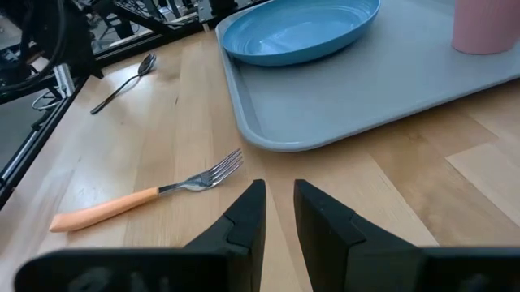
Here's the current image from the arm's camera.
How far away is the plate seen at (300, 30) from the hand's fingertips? Approx. 41.4 cm
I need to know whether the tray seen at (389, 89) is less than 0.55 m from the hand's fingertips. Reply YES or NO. YES
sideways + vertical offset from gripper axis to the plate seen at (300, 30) Right by 6.0 cm, up by 8.3 cm
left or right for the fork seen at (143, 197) Left
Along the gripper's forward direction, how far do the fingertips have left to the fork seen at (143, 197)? Approx. 13.1 cm
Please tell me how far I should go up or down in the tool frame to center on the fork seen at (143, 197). Down by 8.4 cm
